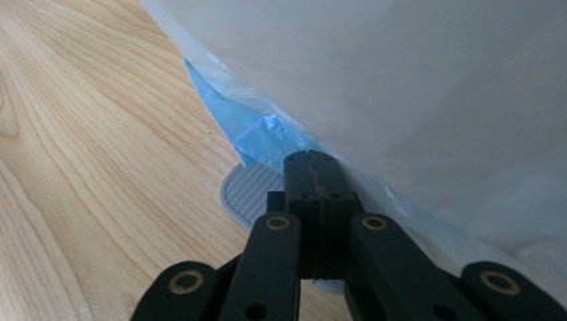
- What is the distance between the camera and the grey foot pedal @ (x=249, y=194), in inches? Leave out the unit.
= 5
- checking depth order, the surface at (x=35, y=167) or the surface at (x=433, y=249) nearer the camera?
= surface at (x=433, y=249)
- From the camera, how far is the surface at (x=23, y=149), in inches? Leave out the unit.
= 7
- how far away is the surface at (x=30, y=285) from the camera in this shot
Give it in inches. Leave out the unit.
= 5
